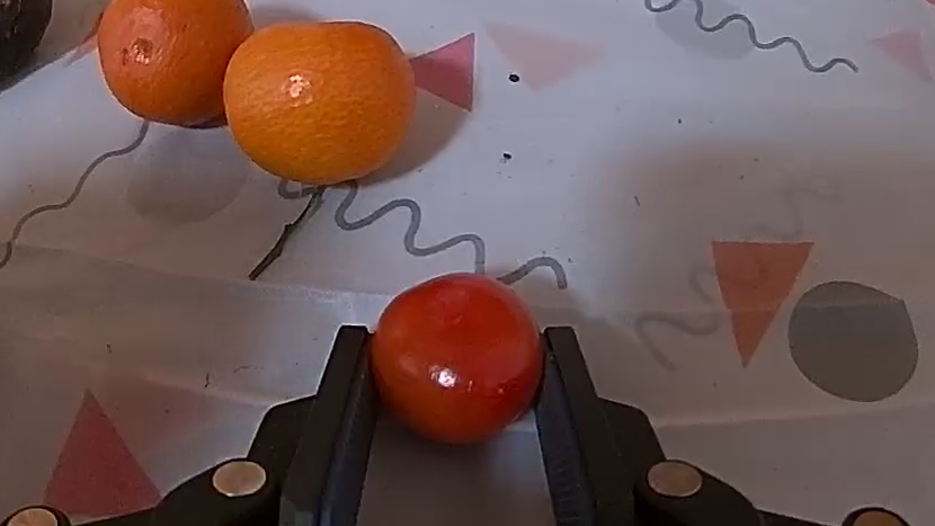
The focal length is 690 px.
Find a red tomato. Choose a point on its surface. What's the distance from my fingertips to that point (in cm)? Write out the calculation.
Where the fingertips would meet: at (458, 351), depth ≈ 12.9 cm
Red tomato: at (453, 349), depth ≈ 10.4 cm
Ahead = object depth - fingertip depth = 10.4 - 12.9 = -2.5 cm
Right of the fingertips ≈ -0.1 cm
Down from the fingertips ≈ -0.7 cm
Distance = √(ahead² + right² + down²) = √((-2.5)² + (-0.1)² + (-0.7)²) = 2.6 cm
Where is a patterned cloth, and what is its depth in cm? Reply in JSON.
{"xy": [878, 131], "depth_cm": 16.4}
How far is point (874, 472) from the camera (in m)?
0.10
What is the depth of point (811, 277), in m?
0.14
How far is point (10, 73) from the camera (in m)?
0.18
